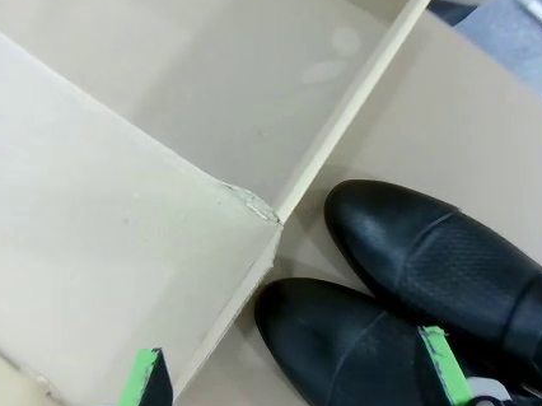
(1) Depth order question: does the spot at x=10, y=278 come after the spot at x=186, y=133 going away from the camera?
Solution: No.
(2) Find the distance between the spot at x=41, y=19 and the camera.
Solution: Around 0.329 m.
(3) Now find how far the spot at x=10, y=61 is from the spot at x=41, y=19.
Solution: Around 0.161 m.
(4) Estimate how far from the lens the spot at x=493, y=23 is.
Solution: Around 1.404 m.
